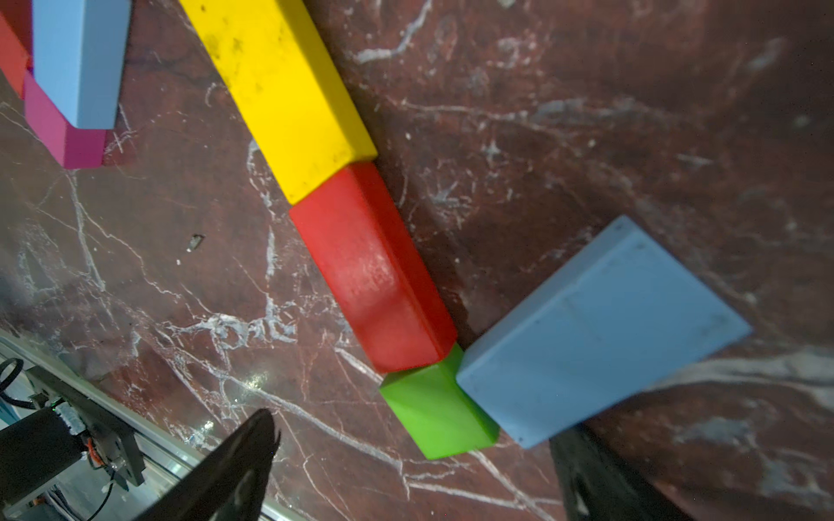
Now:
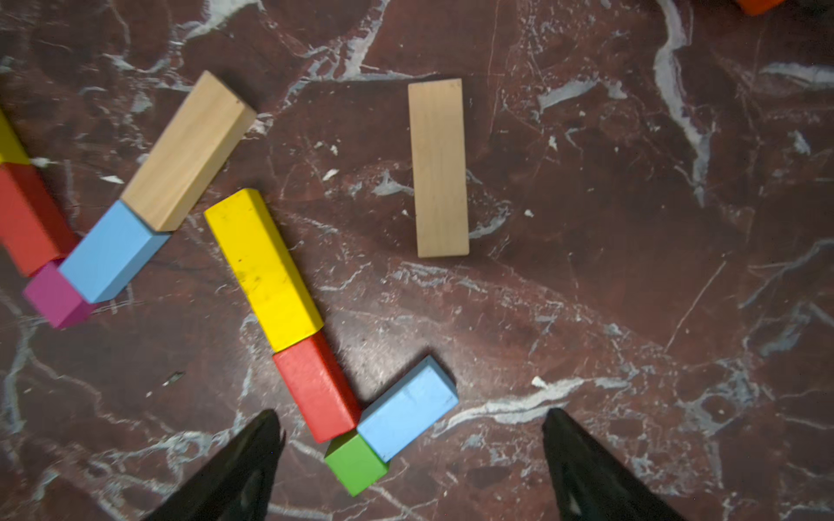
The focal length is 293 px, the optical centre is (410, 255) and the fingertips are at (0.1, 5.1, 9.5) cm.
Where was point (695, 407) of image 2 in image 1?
out of view
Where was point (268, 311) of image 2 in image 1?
[265, 119]
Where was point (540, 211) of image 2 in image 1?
out of view
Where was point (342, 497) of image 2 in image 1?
[413, 447]
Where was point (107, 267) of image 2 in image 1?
[67, 63]
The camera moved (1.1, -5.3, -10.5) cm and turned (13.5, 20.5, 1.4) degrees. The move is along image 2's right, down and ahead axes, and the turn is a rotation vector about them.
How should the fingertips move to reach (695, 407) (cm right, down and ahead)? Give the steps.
Same point in image 1: out of view, so can't triangulate
Estimated depth ~ 18.6 cm
Right of the camera ~ 18.2 cm
Down from the camera ~ 9.0 cm
Offset = (right, down, depth) - fingertips = (18.2, 9.0, 18.6) - (0.1, 5.1, 9.5) = (18.1, 3.9, 9.1) cm
Would closing now pinch that exact spot? no
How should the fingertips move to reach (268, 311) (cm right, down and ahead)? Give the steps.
Same point in image 1: (265, 119)
Lens distortion: small
Without the rotation = (265, 119) rotated by (-13.5, -20.5, -1.4) degrees = (118, 176)
Parallax in x = 118 - 268 = -150 px
Pixels from centre = 118 - 410 = -292 px
Depth = (focal length * move right - pixels from centre * move ahead) / parallax = (293 * 1.1 - (-292) * (-10.5)) / (-150) = (322.3 - 3066) / (-150) = -2743.7 / (-150) = 18.3 cm
Right of the camera ~ -8.8 cm
Down from the camera ~ 3.3 cm
Offset = (right, down, depth) - fingertips = (-8.8, 3.3, 18.3) - (0.1, 5.1, 9.5) = (-8.9, -1.8, 8.8) cm
Would closing now pinch that exact spot? no
